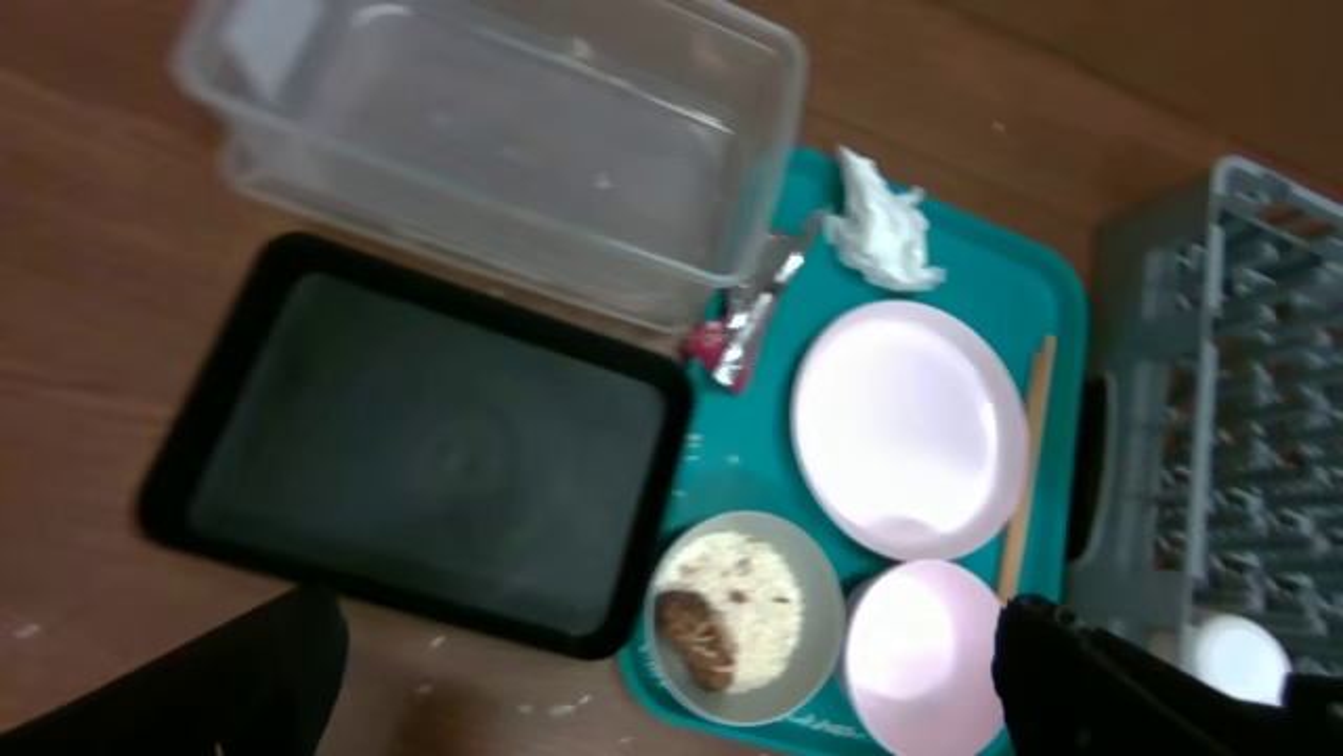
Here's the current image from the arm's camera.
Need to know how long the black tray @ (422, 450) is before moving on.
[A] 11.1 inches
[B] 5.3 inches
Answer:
[A]
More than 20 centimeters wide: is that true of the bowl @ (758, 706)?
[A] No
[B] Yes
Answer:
[A]
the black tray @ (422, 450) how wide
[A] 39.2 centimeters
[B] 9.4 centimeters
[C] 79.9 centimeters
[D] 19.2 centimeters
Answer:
[D]
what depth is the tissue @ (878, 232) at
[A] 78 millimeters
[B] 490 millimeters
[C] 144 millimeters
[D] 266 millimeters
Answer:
[B]
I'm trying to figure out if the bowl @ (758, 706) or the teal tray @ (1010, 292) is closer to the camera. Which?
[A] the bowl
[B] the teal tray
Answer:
[A]
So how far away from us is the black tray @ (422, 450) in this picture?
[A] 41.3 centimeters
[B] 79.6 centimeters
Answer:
[A]
